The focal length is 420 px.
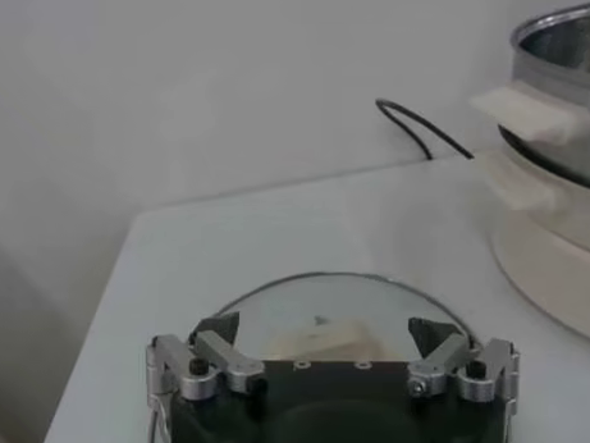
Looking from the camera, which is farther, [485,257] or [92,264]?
[92,264]

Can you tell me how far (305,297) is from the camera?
1.403 feet

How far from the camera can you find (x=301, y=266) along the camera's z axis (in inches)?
18.61

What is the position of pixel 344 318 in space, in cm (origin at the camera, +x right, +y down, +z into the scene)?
(4.8, 9.2, 39.9)

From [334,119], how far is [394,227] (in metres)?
0.176

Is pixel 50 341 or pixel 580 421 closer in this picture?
pixel 580 421

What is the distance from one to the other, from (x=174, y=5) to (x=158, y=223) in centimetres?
27.9

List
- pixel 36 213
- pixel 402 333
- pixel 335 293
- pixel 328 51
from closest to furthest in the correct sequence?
1. pixel 402 333
2. pixel 335 293
3. pixel 328 51
4. pixel 36 213

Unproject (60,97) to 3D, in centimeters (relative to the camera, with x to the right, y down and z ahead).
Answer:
(-29.7, -15.6, 53.6)

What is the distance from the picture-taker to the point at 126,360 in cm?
40.8

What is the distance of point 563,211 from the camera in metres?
0.313

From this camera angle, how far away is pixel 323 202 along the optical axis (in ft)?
1.865

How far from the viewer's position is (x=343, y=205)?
55.9 centimetres

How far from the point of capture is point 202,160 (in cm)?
59.6

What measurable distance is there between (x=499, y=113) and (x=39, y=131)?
549 mm

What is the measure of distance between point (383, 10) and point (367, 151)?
0.184 meters

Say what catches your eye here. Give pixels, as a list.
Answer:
- glass lid (314,311)

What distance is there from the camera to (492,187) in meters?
0.342
